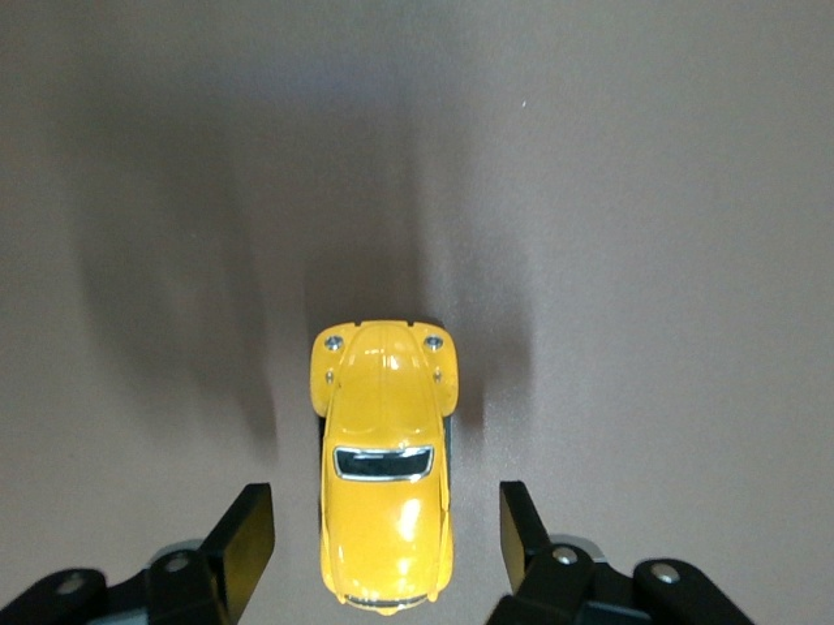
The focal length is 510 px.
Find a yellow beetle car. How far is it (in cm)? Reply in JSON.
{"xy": [383, 376], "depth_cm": 14.2}
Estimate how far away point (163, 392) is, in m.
0.168
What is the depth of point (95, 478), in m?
0.173
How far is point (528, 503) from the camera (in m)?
0.137
